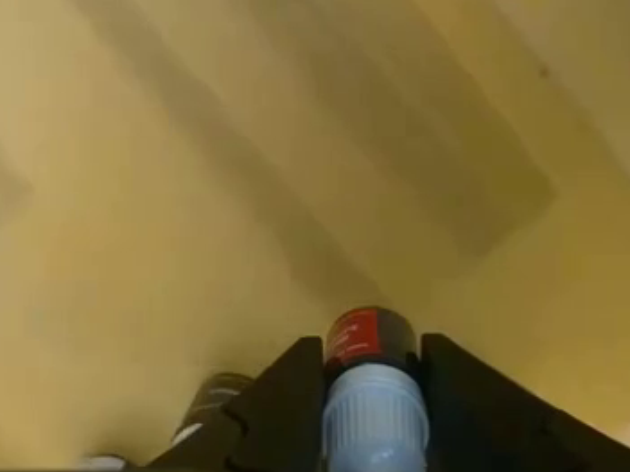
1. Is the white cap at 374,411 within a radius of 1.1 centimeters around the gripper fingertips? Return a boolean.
false
